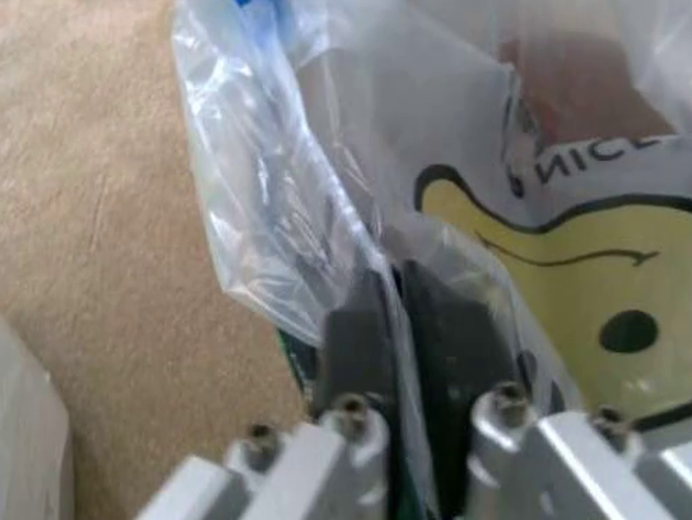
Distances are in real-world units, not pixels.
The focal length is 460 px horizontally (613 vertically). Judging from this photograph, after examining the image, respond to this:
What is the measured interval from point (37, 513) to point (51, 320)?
0.227 metres

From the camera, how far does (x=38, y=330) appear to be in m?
0.485

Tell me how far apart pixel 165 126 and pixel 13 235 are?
0.215 metres

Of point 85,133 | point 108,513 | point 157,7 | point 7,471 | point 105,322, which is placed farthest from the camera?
point 157,7

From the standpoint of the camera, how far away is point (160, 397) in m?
0.449

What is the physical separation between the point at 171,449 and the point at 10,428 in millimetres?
146

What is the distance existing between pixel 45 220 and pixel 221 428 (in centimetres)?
32.1

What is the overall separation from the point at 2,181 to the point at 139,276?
239 mm

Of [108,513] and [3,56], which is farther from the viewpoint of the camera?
[3,56]

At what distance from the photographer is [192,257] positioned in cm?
53.7

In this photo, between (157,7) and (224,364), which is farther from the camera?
(157,7)

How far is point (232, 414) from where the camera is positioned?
0.444 meters

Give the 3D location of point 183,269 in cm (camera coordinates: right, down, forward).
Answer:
(-18.9, 0.8, 52.9)

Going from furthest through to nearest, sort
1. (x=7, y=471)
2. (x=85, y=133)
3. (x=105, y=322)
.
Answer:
(x=85, y=133) > (x=105, y=322) > (x=7, y=471)

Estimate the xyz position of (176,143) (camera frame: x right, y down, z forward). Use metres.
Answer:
(-0.232, -0.120, 0.629)

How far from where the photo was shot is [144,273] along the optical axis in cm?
52.5

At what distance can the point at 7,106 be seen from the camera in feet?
2.168

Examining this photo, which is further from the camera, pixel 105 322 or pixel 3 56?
pixel 3 56

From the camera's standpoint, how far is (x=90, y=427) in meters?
0.432

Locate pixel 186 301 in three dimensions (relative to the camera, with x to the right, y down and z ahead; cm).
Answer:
(-17.9, 3.5, 50.8)

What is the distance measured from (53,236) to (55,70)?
0.267 metres

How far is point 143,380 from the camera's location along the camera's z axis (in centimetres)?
45.8

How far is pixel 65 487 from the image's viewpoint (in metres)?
0.365
